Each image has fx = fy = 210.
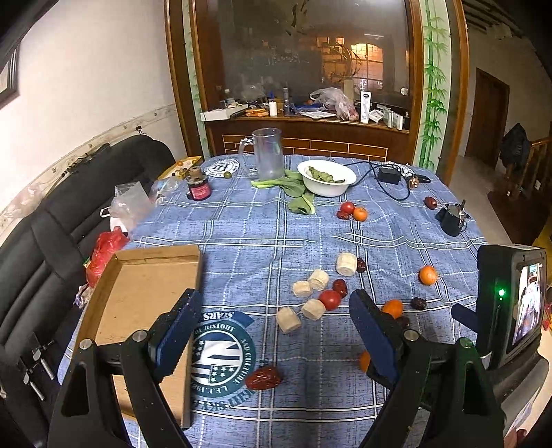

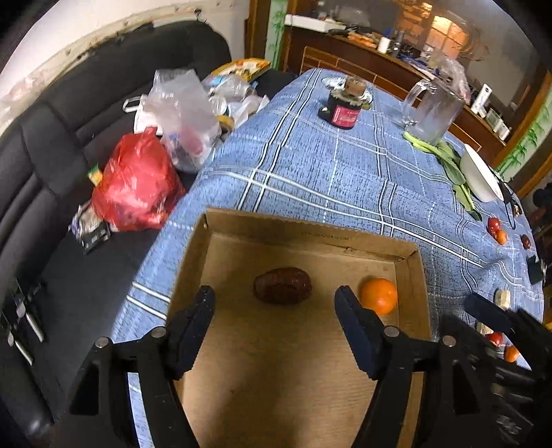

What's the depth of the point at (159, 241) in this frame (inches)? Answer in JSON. {"answer_in": 7.2}
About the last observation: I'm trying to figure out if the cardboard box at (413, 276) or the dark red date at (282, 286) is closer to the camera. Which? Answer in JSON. {"answer": "dark red date"}
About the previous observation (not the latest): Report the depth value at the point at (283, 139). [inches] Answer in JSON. {"answer_in": 42.1}
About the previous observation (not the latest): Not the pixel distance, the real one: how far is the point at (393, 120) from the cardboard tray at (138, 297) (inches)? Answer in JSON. {"answer_in": 45.1}
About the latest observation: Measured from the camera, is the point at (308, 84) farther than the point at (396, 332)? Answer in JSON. {"answer": true}
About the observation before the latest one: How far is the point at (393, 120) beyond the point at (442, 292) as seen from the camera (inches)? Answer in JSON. {"answer_in": 21.4}
